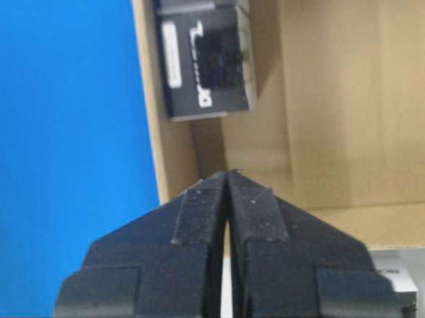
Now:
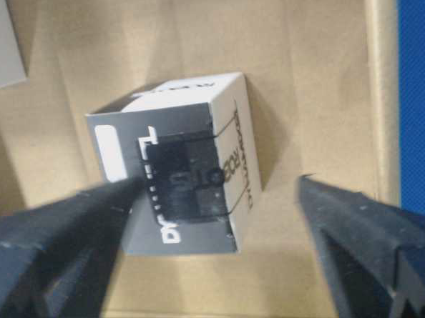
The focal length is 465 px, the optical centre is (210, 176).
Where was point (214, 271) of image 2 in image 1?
[381, 161]
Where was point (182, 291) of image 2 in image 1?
[349, 184]
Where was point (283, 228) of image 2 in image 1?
out of view
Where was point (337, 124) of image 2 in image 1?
out of view
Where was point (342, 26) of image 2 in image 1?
out of view
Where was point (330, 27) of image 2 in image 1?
out of view
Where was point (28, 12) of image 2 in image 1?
out of view
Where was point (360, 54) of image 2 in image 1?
out of view
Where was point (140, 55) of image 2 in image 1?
out of view
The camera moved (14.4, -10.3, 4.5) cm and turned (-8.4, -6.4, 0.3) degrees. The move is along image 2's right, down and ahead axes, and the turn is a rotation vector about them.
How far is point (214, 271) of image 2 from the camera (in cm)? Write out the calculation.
Same point in image 1: (381, 161)
Lens distortion: small
Without the rotation = (381, 161) rotated by (8.4, 6.4, -0.3) degrees = (446, 88)
Parallax in x = 446 - 214 = 232 px
Pixels from centre = 446 - 210 = 236 px
Depth = (focal length * move right - pixels from centre * move ahead) / parallax = (465 * 14.4 - 236 * 4.5) / 232 = (6696 - 1062) / 232 = 5634 / 232 = 24.3 cm
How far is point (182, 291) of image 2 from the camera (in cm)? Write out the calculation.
Same point in image 1: (349, 184)
Lens distortion: small
Without the rotation = (349, 184) rotated by (8.4, 6.4, -0.3) degrees = (409, 113)
Parallax in x = 409 - 182 = 227 px
Pixels from centre = 409 - 210 = 199 px
Depth = (focal length * move right - pixels from centre * move ahead) / parallax = (465 * 14.4 - 199 * 4.5) / 227 = (6696 - 895.5) / 227 = 5800.5 / 227 = 25.6 cm
